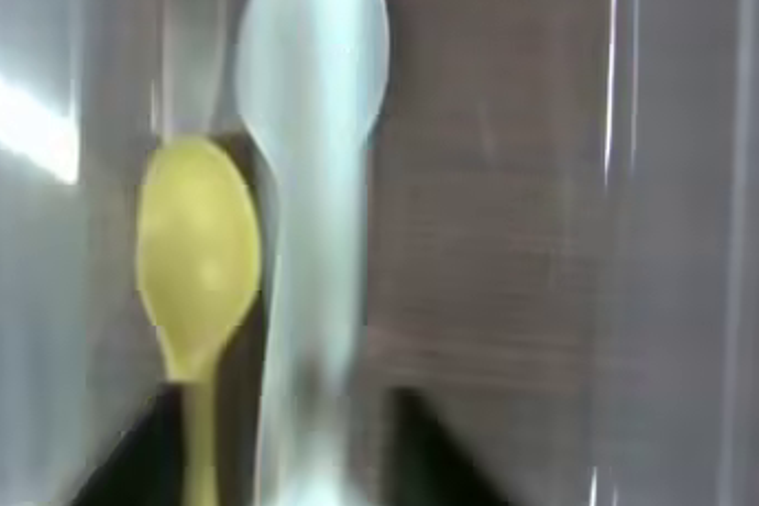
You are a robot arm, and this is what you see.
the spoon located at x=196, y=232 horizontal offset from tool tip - left 2.3 centimeters
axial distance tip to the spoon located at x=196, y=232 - 7.5 centimeters
